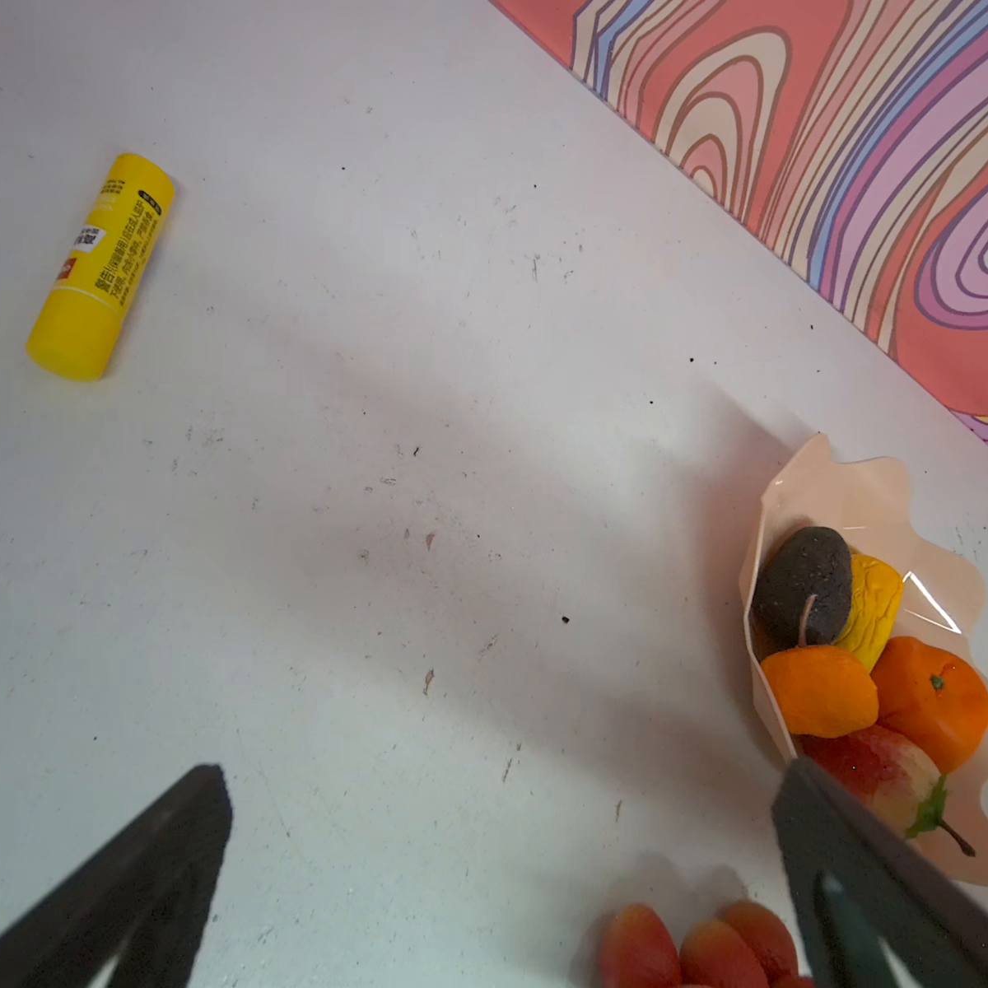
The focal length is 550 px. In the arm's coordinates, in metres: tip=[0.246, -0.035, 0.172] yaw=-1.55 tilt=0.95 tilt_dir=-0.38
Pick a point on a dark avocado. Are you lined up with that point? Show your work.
Dark avocado: at (799, 589)
Where the gripper would land if lowered vertically: (297, 758)
Error right in the image ≈ 0.268 m
Error up in the image ≈ 0.079 m
Image right, in the arm's axes = (cos(yaw), sin(yaw)) = (cos(-1.55), sin(-1.55)) = (0.021, -1.000)
Image up, in the arm's axes = (-sin(yaw), cos(yaw)) = (1.000, 0.021)
Move = error right × image right + error up × image up = 0.268 × (0.021, -1.000) + 0.079 × (1.000, 0.021) = (0.085, -0.266) m
Target = tip + move = (0.246, -0.035) + (0.085, -0.266) = (0.331, -0.301) m
Distance to move = √(0.085² + (-0.266)²) = 0.279 m
Lined up (within 0.02 m)? 0.279 ≥ 0.02, so no
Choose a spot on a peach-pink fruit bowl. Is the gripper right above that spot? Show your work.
Peach-pink fruit bowl: at (836, 477)
Where the gripper would land if lowered vertically: (297, 758)
Error right in the image ≈ 0.340 m
Error up in the image ≈ 0.161 m
Image right, in the arm's axes = (cos(yaw), sin(yaw)) = (cos(-1.55), sin(-1.55)) = (0.021, -1.000)
Image up, in the arm's axes = (-sin(yaw), cos(yaw)) = (1.000, 0.021)
Move = error right × image right + error up × image up = 0.340 × (0.021, -1.000) + 0.161 × (1.000, 0.021) = (0.168, -0.337) m
Target = tip + move = (0.246, -0.035) + (0.168, -0.337) = (0.414, -0.372) m
Distance to move = √(0.168² + (-0.337)²) = 0.377 m
Lined up (within 0.02 m)? 0.377 ≥ 0.02, so no
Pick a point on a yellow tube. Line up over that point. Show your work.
Yellow tube: at (100, 263)
Where the gripper would land if lowered vertically: (297, 758)
Error right in the image ≈ -0.103 m
Error up in the image ≈ 0.175 m
Image right, in the arm's axes = (cos(yaw), sin(yaw)) = (cos(-1.55), sin(-1.55)) = (0.021, -1.000)
Image up, in the arm's axes = (-sin(yaw), cos(yaw)) = (1.000, 0.021)
Move = error right × image right + error up × image up = -0.103 × (0.021, -1.000) + 0.175 × (1.000, 0.021) = (0.173, 0.107) m
Target = tip + move = (0.246, -0.035) + (0.173, 0.107) = (0.419, 0.072) m
Distance to move = √(0.173² + 0.107²) = 0.203 m
Lined up already (within 0.02 m)? 0.203 ≥ 0.02, so no
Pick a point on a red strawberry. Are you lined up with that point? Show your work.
Red strawberry: at (883, 771)
Where the gripper would land if lowered vertically: (297, 758)
Error right in the image ≈ 0.291 m
Error up in the image ≈ -0.013 m
Image right, in the arm's axes = (cos(yaw), sin(yaw)) = (cos(-1.55), sin(-1.55)) = (0.021, -1.000)
Image up, in the arm's axes = (-sin(yaw), cos(yaw)) = (1.000, 0.021)
Move = error right × image right + error up × image up = 0.291 × (0.021, -1.000) + (-0.013) × (1.000, 0.021) = (-0.007, -0.291) m
Target = tip + move = (0.246, -0.035) + (-0.007, -0.291) = (0.239, -0.326) m
Distance to move = √((-0.007)² + (-0.291)²) = 0.291 m
Lined up (within 0.02 m)? 0.291 ≥ 0.02, so no
